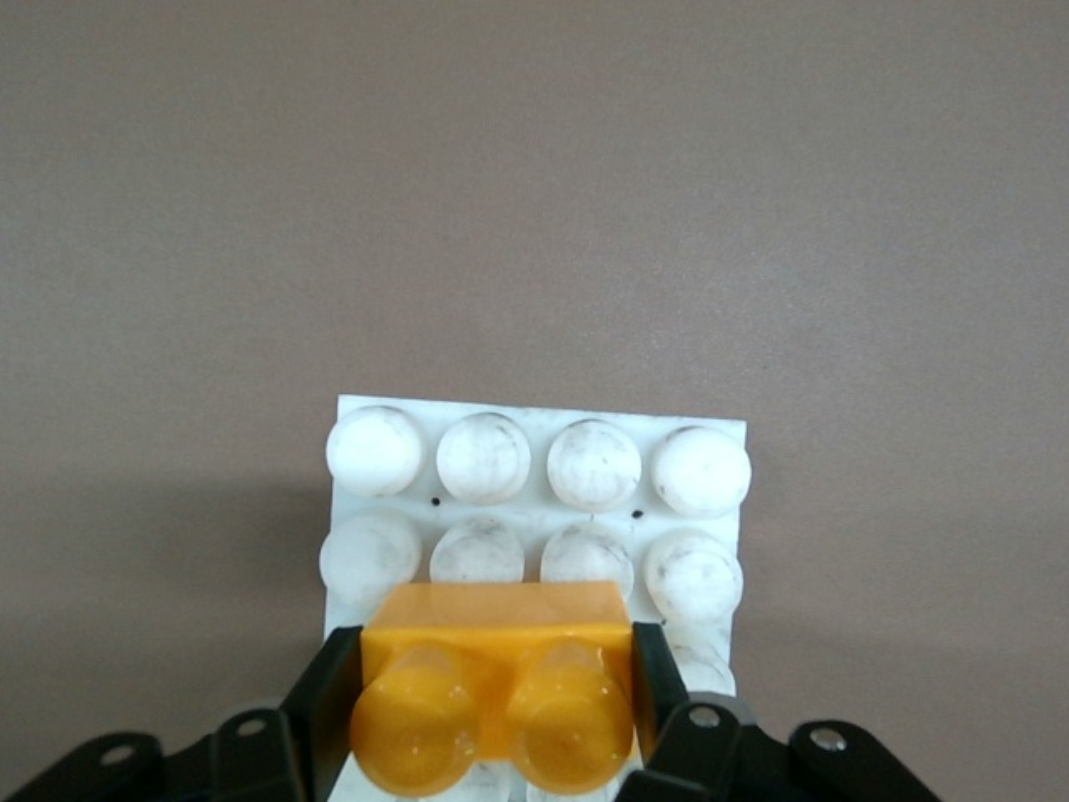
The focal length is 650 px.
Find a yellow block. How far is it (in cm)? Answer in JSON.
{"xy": [480, 672], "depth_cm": 14.2}
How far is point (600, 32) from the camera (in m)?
0.205
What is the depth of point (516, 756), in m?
0.130
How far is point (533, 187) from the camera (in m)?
0.205
